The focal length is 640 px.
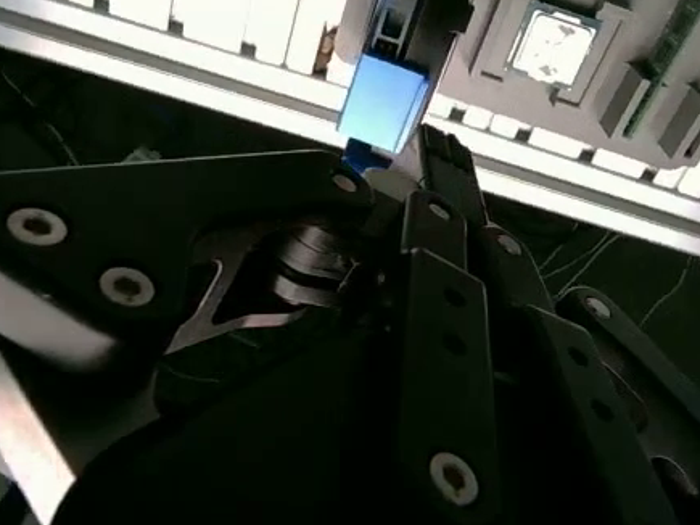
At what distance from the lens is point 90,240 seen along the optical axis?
0.077m

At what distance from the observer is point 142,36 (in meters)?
0.338

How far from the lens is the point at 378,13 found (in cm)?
17.5

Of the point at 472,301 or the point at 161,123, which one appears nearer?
the point at 472,301

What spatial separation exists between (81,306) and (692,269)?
5.045 ft

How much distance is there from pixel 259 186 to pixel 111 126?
1.291 m

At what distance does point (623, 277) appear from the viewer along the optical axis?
140.8 centimetres

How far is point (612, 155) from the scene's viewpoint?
1.150ft

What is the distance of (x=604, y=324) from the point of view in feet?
0.376

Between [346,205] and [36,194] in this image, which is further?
[346,205]

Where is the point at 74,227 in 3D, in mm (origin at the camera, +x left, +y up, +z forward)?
(33, 4, 78)

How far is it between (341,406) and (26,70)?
4.481 ft

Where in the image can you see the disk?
[383, 103]

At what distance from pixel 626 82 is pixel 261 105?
19.5 centimetres

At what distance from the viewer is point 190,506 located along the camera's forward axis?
6.1 centimetres

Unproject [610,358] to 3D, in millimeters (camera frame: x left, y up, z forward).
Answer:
(-47, -17, 113)

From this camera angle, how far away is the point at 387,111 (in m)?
0.184

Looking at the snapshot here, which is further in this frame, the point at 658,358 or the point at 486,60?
the point at 486,60
